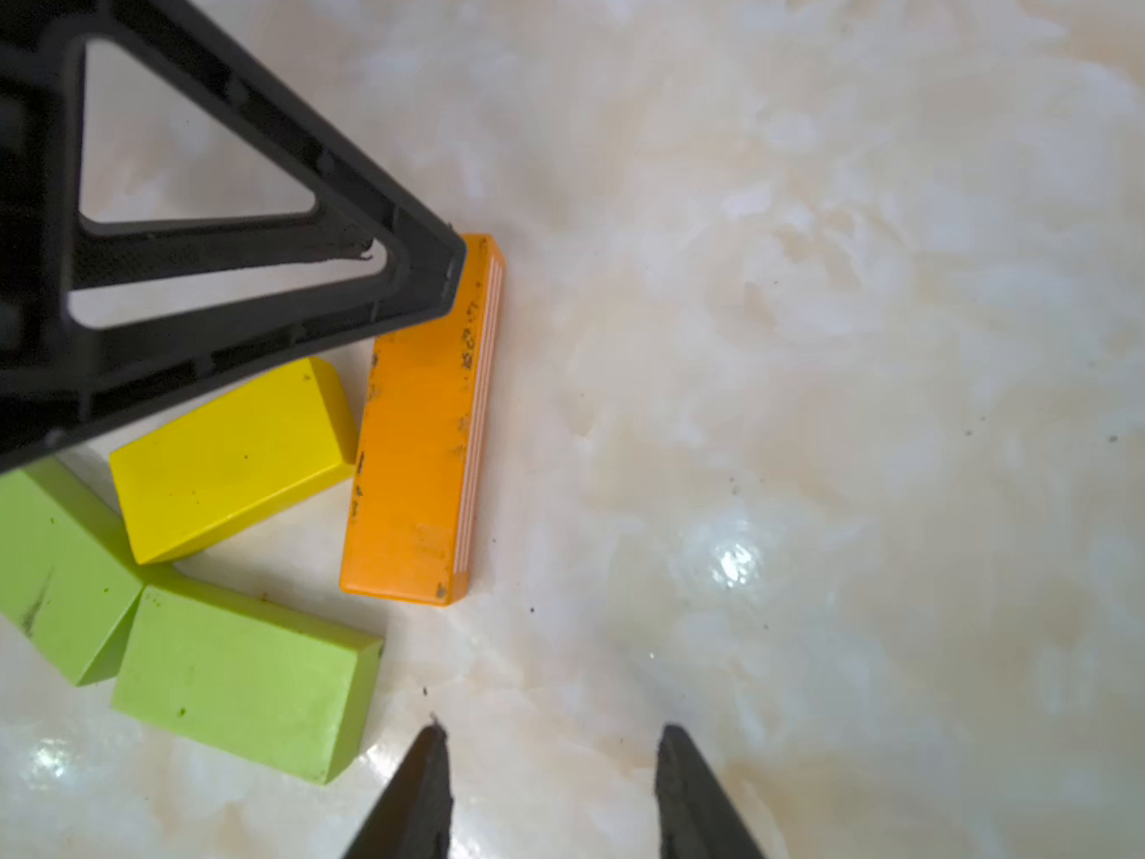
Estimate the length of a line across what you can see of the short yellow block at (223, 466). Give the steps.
Actual size ~ 6.4 cm
Opposite edges: (123, 516), (347, 406)
Size in the image = sqrt((347 - 123)**2 + (516 - 406)**2) = 250 px
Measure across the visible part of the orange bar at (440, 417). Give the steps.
Actual size ~ 3.0 cm
Opposite edges: (366, 409), (484, 422)
Size in the image = sqrt((484 - 366)**2 + (422 - 409)**2) = 119 px
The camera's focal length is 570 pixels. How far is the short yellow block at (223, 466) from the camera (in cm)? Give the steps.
Depth = focal length * actual size / size in the image = 570 * 6.4 / 250 = 14.6 cm
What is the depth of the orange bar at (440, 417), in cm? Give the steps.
Depth = focal length * actual size / size in the image = 570 * 3.0 / 119 = 14.4 cm
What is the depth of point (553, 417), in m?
0.155
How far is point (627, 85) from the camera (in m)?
0.168
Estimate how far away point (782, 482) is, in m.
0.146
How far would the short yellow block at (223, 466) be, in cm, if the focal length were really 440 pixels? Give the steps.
Depth = focal length * actual size / size in the image = 440 * 6.4 / 250 = 11.3 cm
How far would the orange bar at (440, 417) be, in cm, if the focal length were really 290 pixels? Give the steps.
Depth = focal length * actual size / size in the image = 290 * 3.0 / 119 = 7.3 cm
